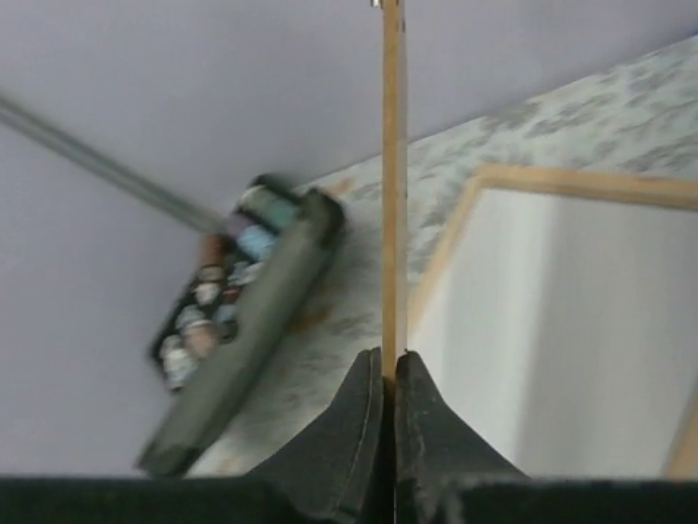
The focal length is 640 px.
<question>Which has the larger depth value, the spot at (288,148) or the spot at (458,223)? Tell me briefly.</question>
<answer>The spot at (288,148) is deeper.</answer>
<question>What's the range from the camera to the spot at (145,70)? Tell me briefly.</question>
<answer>Somewhere near 823 mm.</answer>
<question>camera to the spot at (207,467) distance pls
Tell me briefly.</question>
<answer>Around 862 mm.</answer>
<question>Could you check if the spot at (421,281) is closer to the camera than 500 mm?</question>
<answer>no</answer>
